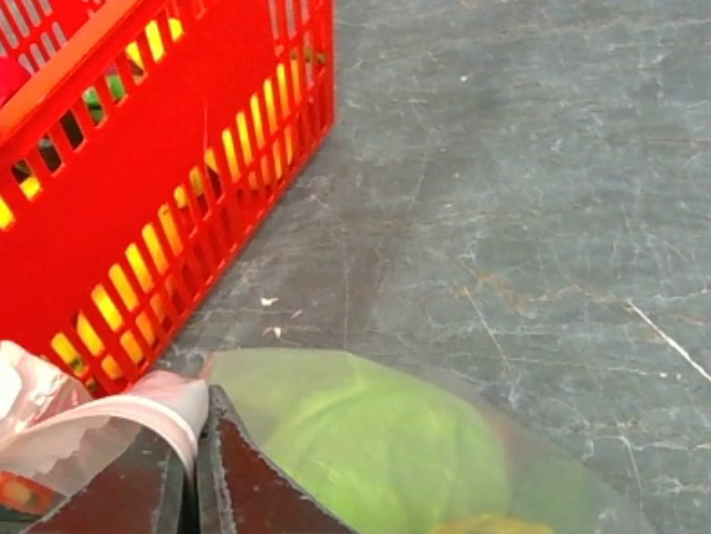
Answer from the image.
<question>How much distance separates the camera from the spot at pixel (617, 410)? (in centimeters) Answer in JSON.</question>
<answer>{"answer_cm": 43.8}</answer>
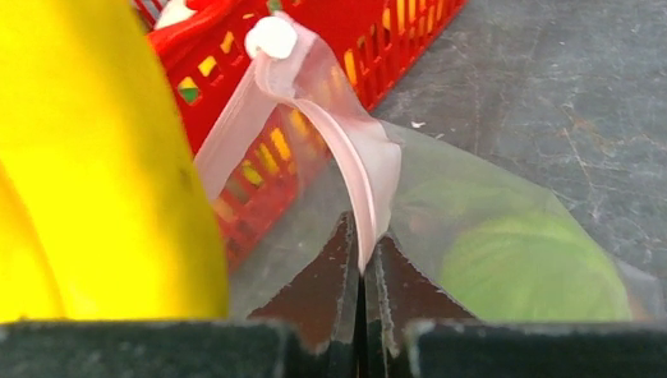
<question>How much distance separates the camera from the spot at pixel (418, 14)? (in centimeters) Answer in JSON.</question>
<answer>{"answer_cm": 43.9}</answer>
